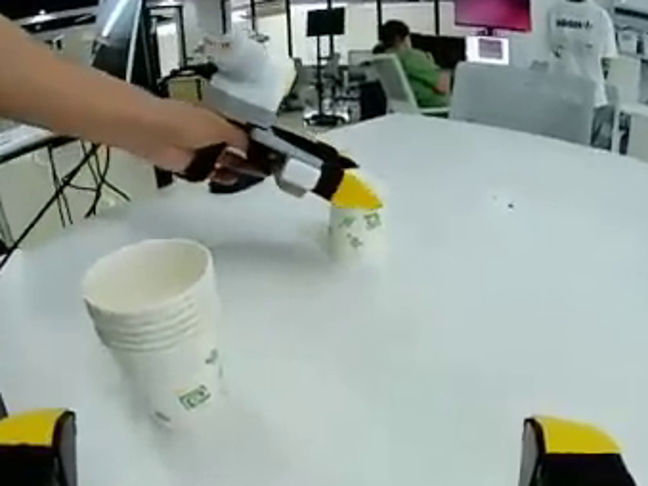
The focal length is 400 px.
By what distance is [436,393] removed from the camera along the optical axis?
25.6 cm

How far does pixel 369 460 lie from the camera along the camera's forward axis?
211 millimetres

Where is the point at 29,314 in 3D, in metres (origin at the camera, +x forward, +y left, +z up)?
(0.329, 0.302, -0.079)

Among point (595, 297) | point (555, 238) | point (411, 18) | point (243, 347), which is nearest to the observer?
point (243, 347)

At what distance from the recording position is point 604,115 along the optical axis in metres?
1.970

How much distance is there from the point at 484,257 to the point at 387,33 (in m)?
2.170

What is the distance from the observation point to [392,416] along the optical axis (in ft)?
0.788

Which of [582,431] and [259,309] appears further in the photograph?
[259,309]

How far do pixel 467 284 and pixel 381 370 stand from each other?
0.144 metres

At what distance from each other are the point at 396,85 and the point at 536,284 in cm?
203.9

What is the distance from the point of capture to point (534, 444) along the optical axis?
0.284 feet

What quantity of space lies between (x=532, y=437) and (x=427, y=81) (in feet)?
7.590

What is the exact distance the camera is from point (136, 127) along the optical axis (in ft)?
0.976

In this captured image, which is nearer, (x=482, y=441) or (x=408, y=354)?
(x=482, y=441)

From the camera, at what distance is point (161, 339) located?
18.0 cm

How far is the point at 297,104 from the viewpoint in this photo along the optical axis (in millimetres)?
5283

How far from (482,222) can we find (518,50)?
4607 millimetres

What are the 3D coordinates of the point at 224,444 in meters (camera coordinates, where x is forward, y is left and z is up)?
(0.220, 0.059, -0.126)

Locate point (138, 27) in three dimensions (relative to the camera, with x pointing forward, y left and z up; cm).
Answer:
(52.2, 29.2, 34.3)

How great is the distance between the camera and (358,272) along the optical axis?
15.69 inches

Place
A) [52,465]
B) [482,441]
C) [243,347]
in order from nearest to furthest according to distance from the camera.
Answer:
1. [52,465]
2. [482,441]
3. [243,347]

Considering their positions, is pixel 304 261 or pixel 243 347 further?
pixel 304 261

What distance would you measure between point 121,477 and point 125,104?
0.279m
